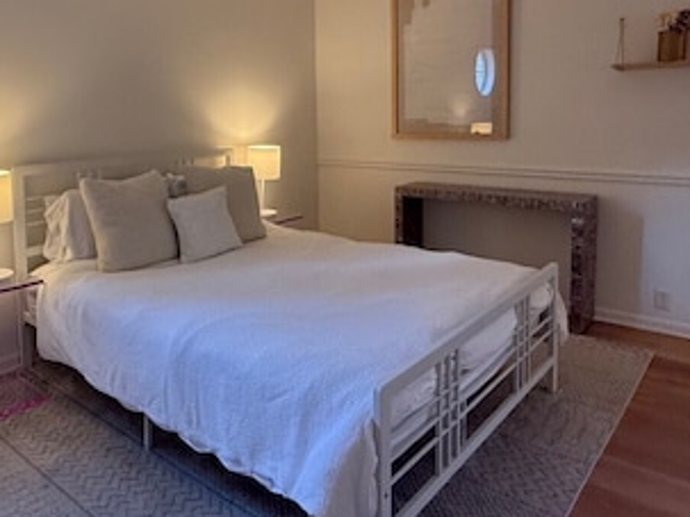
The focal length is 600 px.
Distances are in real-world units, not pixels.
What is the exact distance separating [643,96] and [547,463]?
2345mm

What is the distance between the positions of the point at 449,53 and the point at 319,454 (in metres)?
3.37

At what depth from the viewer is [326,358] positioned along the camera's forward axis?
2011 millimetres

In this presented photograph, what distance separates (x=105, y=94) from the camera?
11.1ft

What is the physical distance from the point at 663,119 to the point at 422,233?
1747 millimetres

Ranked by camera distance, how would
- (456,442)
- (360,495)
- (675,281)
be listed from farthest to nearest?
(675,281) > (456,442) > (360,495)

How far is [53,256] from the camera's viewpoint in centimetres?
305

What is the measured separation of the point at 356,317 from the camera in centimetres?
236

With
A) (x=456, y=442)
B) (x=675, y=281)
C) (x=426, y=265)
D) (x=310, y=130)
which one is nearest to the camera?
(x=456, y=442)

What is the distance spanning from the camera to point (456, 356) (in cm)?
223

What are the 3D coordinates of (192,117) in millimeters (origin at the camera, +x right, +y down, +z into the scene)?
(-1075, -998, 4002)

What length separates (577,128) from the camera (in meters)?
4.09

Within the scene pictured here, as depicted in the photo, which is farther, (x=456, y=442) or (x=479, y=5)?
(x=479, y=5)

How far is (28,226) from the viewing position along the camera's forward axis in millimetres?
3061

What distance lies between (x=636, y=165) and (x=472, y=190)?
967 mm

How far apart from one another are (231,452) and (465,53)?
3307mm

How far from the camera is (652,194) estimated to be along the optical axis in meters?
3.95

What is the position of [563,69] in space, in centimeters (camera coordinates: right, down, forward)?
(139, -126, 404)

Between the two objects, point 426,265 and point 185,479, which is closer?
point 185,479

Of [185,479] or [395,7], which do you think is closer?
[185,479]

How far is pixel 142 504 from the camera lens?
7.43 feet

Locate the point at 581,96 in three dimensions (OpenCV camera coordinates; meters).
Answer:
(1.48, -1.07, 4.02)

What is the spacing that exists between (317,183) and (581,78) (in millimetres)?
2257
